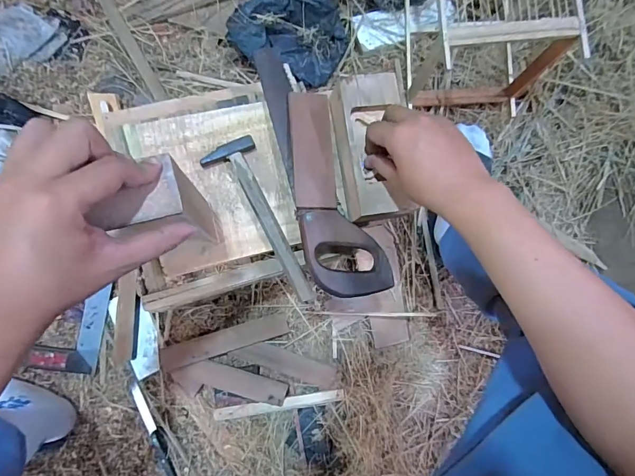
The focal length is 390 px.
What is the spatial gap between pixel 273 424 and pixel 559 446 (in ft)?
1.593

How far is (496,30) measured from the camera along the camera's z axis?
1.909ft

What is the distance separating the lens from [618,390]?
290mm

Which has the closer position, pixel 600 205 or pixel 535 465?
pixel 535 465

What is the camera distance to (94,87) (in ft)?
2.499

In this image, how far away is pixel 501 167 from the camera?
0.834 meters

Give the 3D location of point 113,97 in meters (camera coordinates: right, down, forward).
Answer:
(-0.385, -0.265, 0.741)

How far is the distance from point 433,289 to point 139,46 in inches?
30.70

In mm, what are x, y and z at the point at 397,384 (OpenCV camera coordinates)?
(156, 286, 764)

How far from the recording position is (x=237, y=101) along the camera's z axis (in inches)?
22.01

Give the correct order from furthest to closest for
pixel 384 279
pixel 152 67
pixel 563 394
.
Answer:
pixel 152 67, pixel 384 279, pixel 563 394

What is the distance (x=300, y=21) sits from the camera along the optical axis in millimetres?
817

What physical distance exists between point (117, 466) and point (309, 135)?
0.683 metres

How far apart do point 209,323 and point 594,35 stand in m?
0.892

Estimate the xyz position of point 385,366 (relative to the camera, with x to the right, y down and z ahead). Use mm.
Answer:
(129, 244, 745)

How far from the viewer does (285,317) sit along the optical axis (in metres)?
0.727

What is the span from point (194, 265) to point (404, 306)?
44.1 cm

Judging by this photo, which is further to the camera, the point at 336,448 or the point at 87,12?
the point at 87,12

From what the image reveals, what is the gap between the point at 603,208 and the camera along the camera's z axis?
77.5 centimetres

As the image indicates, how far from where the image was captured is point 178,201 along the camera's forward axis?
0.314 m

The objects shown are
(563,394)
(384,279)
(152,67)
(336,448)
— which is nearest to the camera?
(563,394)

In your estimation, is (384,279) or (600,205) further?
(600,205)

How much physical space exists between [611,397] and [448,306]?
520 mm
